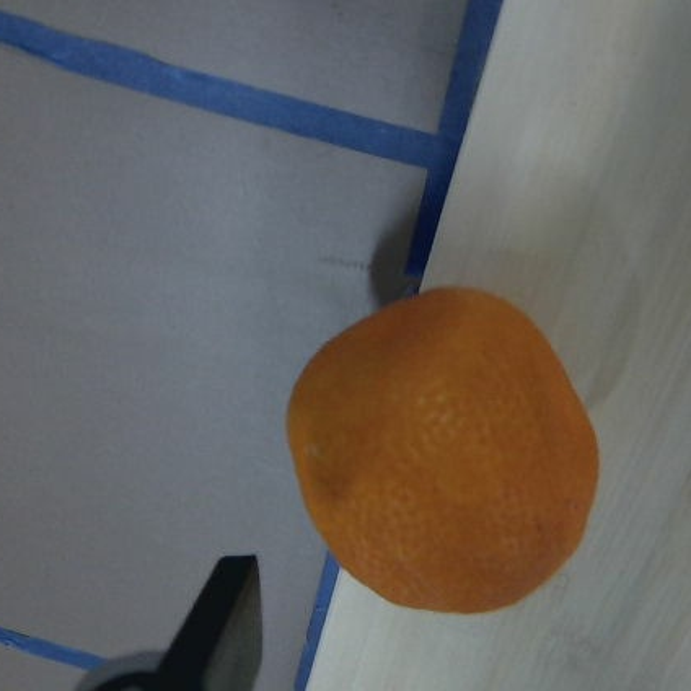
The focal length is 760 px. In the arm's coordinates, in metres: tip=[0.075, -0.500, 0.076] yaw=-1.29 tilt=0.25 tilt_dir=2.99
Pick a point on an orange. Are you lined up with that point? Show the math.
Orange: at (444, 445)
Going straight down, the gripper lands at: (483, 572)
Offset right in the image ~ -0.008 m
Offset up in the image ~ 0.029 m
Image right, in the arm's axes = (cos(yaw), sin(yaw)) = (cos(-1.29), sin(-1.29)) = (0.277, -0.961)
Image up, in the arm's axes = (-sin(yaw), cos(yaw)) = (0.961, 0.277)
Move = offset right * image right + offset up * image up = -0.008 * (0.277, -0.961) + 0.029 * (0.961, 0.277) = (0.026, 0.016) m
Goal = tip + move = (0.075, -0.500) + (0.026, 0.016) = (0.101, -0.484) m
Length of the move = sqrt(0.026**2 + 0.016**2) = 0.031 m
Lined up (within 0.02 m)? 0.031 >= 0.02, so no
